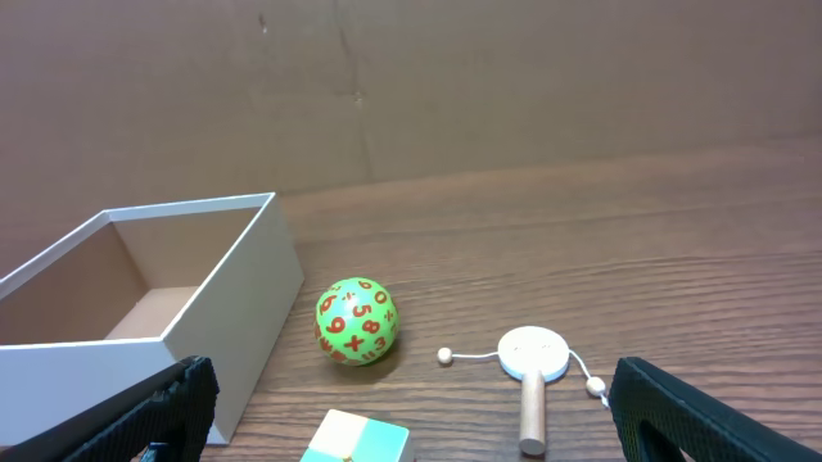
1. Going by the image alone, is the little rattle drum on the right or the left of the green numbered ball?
Right.
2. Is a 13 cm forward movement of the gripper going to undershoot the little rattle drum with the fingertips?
Yep.
